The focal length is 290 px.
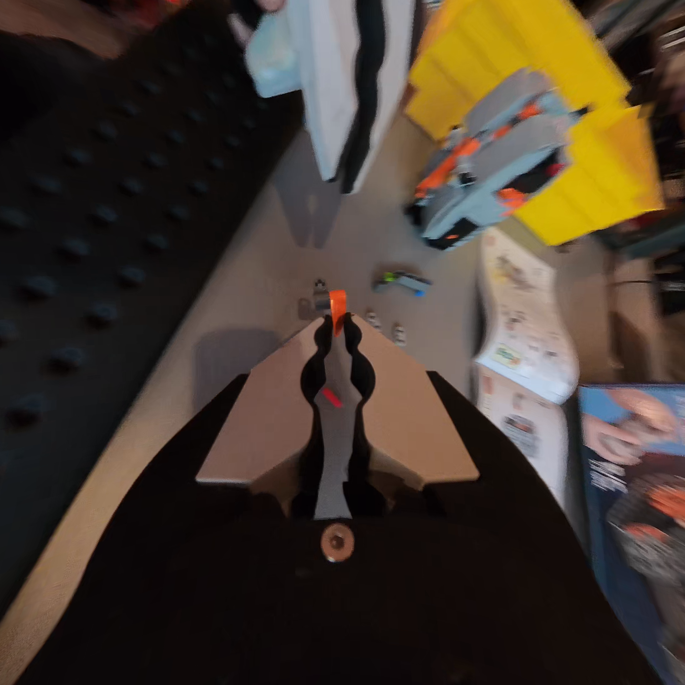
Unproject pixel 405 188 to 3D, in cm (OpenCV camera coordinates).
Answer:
(6.2, -15.2, 28.2)

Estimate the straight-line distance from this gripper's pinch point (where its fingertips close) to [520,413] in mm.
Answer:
216

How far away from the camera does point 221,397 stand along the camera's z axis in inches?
3.38

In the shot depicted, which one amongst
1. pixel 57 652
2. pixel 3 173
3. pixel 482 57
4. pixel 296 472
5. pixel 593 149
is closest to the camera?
pixel 57 652

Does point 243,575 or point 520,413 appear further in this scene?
point 520,413

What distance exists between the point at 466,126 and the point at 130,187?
225 millimetres

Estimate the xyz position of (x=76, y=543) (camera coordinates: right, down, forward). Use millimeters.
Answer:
(-111, 84, 120)

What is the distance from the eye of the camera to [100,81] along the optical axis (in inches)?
6.02

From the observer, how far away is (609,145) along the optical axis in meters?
0.395

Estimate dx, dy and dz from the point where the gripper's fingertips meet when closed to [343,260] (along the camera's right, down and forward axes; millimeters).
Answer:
(2, -51, 71)

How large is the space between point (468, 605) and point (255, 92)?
10.85 inches

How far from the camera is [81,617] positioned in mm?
45

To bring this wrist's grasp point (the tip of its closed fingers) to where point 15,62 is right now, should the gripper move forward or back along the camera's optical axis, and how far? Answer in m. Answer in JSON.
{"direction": "forward", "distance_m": 0.084}

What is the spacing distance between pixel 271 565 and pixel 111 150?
197 mm

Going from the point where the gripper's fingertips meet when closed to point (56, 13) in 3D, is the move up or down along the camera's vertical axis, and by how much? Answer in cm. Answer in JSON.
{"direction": "up", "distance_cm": 93.5}

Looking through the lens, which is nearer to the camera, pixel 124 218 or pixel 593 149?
pixel 124 218

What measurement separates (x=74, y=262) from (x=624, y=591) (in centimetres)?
42.6

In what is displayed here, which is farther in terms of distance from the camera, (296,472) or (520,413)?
(520,413)

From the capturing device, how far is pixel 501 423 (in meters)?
0.252

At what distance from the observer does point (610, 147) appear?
0.393 meters

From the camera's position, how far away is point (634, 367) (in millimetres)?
432

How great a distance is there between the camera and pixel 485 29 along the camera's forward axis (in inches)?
9.30

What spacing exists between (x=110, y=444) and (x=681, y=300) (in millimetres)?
2897

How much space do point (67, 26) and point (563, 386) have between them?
4.926 ft

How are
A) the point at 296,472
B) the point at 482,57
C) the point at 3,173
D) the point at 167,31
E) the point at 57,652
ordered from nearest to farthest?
the point at 57,652 < the point at 296,472 < the point at 3,173 < the point at 167,31 < the point at 482,57

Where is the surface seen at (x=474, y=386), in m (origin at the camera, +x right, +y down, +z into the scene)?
(0.118, 0.040, 0.258)

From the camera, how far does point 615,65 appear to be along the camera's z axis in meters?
2.467
